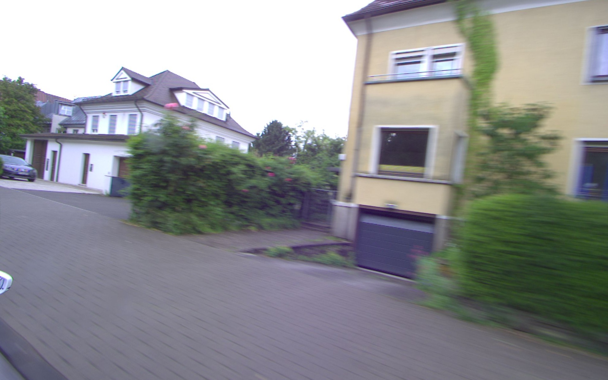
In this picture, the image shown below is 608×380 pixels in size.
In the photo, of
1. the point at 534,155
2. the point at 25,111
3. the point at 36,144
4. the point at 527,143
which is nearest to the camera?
the point at 534,155

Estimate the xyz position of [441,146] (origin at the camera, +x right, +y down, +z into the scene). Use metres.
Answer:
(3.92, -1.45, 8.97)

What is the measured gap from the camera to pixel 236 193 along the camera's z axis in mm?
10070

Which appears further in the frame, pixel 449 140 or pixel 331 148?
pixel 331 148

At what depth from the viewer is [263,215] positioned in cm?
1135

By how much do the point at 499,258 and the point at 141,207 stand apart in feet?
27.7

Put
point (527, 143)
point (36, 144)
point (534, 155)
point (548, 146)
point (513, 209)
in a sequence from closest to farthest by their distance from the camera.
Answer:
point (513, 209), point (534, 155), point (527, 143), point (548, 146), point (36, 144)

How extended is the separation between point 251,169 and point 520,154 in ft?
25.1

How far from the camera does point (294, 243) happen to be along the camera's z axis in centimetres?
843

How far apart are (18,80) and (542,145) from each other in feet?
146

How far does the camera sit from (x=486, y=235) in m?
4.26

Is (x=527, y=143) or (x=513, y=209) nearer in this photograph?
(x=513, y=209)

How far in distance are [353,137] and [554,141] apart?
612 cm

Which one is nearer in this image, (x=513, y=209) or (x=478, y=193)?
(x=513, y=209)

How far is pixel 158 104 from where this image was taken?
21418mm

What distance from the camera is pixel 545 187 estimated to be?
7948mm

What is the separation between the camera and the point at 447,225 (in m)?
9.19

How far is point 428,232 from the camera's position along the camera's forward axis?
30.4 ft

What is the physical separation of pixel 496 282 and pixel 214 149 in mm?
7961

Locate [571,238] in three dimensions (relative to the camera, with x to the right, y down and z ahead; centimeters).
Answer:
(326, 47, 383)

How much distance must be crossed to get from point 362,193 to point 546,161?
17.3 ft

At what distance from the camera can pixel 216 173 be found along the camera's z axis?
949 cm

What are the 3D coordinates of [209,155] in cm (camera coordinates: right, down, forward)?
(-271, -117, 881)
